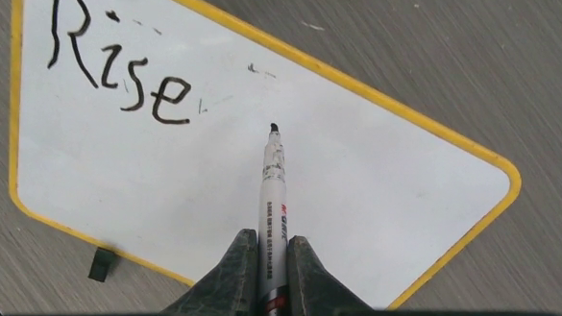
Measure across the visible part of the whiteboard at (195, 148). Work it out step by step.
Real span ≈ 29.4 cm
Endpoints: (13, 57), (437, 269)
Span in the image = √((437 - 13)² + (269 - 57)²) = 474 px
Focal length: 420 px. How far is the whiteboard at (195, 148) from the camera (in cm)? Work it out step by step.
Depth = focal length · real span / span in the image = 420 · 29.4 / 474 = 26.1 cm
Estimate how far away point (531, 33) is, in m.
0.475
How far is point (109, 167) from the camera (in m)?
0.277
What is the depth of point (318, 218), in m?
0.272
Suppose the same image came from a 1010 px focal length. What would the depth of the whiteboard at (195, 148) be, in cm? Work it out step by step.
Depth = focal length · real span / span in the image = 1010 · 29.4 / 474 = 62.6 cm
